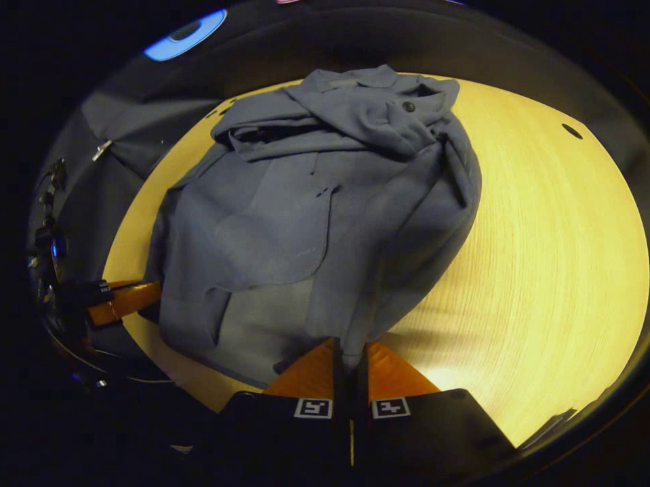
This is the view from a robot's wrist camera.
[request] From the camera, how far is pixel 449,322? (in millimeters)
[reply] 126 mm
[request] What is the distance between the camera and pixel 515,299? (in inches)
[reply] 4.6 in
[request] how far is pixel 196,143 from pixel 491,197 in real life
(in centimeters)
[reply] 56.7 cm
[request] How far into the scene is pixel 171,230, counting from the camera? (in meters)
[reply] 0.240 m
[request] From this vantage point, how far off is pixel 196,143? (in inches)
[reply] 15.7 in
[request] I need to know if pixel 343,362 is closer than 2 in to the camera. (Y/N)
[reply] N
